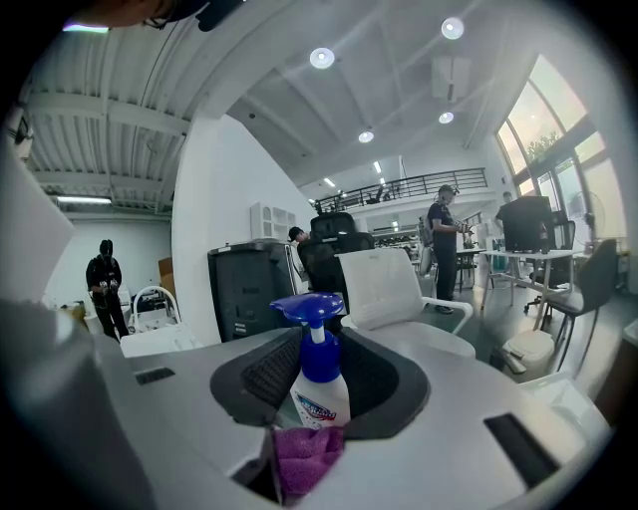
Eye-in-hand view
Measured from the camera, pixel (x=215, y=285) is 105 centimetres away.
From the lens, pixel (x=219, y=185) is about 189 centimetres away.
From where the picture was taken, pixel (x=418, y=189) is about 461 centimetres away.
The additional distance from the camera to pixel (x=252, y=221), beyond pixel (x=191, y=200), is 150 centimetres.
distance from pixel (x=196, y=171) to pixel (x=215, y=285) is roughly 93 centimetres
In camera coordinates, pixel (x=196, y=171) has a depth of 92 centimetres.
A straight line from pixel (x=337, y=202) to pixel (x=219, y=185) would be 485 centimetres long.
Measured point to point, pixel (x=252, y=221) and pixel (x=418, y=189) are 546 centimetres apart.
